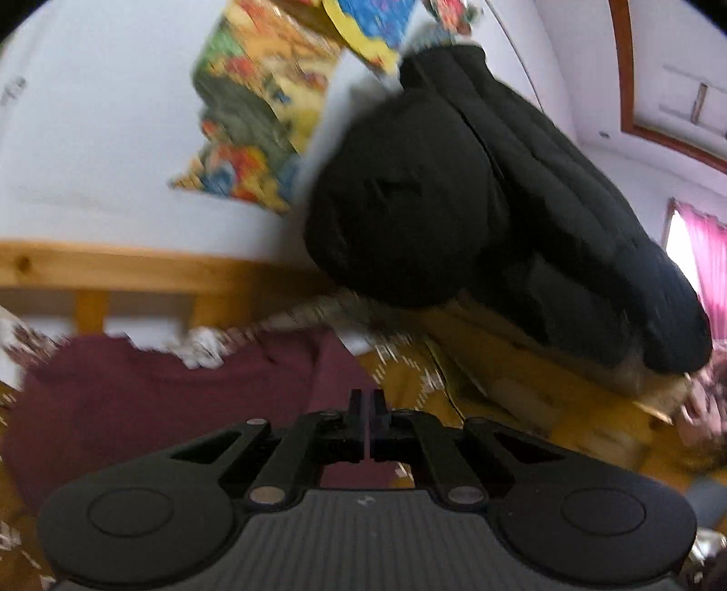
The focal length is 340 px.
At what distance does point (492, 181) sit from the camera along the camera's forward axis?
15.70 inches

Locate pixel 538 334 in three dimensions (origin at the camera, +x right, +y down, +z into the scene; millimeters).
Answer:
(266, 29, 479)

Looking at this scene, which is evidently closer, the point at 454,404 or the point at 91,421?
the point at 91,421

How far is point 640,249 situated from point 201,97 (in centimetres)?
65.2

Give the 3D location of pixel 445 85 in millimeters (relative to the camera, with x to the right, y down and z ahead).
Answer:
(125, -369, 439)

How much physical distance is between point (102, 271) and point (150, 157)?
0.185 m

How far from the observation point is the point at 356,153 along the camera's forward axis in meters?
0.375

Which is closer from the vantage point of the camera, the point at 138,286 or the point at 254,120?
the point at 138,286

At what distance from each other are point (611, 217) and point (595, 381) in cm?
23.5

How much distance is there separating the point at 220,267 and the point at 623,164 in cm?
291.2

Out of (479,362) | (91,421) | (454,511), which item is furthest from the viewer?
(479,362)

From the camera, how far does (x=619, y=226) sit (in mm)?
321

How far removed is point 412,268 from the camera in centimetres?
42.1

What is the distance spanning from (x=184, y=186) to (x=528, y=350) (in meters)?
0.627

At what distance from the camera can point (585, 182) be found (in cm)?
36.5

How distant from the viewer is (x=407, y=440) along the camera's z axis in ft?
0.320

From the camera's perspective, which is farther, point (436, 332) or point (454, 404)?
point (436, 332)

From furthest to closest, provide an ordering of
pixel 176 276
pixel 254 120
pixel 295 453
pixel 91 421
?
pixel 254 120, pixel 176 276, pixel 91 421, pixel 295 453

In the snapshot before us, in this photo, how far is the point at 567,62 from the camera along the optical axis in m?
1.461

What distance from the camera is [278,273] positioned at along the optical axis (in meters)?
0.579

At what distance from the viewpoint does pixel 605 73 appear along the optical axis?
132.4 centimetres

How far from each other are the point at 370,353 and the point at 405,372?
0.184ft

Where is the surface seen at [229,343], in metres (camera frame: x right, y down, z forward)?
(-0.205, 0.041, 0.470)
